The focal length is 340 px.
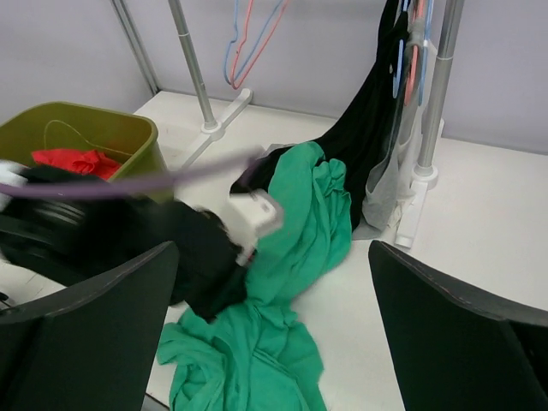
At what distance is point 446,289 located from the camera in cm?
8.9

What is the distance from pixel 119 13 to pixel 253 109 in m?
0.464

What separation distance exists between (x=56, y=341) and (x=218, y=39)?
93.6cm

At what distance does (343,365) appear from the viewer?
18.34 inches

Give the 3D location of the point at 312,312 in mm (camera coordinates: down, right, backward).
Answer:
(160, 58, -522)

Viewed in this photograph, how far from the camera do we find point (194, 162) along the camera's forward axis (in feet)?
2.636

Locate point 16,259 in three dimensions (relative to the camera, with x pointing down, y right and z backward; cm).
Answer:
(3.8, -19.9, -25.5)

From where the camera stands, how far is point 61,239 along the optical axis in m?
0.237

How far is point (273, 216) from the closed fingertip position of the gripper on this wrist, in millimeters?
201

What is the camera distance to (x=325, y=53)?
76.8 centimetres

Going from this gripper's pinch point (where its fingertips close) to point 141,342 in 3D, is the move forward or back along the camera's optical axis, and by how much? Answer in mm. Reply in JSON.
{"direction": "back", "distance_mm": 38}

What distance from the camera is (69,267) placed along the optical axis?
25.4cm

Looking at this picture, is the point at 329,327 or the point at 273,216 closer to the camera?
the point at 273,216

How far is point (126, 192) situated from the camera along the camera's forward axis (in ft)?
0.969

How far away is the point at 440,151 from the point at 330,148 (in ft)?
0.802

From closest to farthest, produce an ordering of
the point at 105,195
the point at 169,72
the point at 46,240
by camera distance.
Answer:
the point at 46,240, the point at 105,195, the point at 169,72

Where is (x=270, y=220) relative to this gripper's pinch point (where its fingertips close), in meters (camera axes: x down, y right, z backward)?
(-0.007, -0.004, -0.199)

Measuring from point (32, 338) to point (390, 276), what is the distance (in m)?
0.108

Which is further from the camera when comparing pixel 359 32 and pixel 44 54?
pixel 44 54

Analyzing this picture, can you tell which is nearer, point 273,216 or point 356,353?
point 273,216

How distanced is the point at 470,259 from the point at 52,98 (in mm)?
1001

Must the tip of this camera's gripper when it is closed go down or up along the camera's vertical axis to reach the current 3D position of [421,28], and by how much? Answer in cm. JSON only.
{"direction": "up", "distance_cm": 21.8}

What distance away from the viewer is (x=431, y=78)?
0.523 meters

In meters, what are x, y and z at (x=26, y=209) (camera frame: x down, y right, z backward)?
(0.000, -0.179, -0.238)

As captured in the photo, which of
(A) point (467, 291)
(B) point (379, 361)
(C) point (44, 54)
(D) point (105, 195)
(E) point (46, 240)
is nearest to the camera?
(A) point (467, 291)

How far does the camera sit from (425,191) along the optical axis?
635 millimetres

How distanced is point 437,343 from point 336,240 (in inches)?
18.82
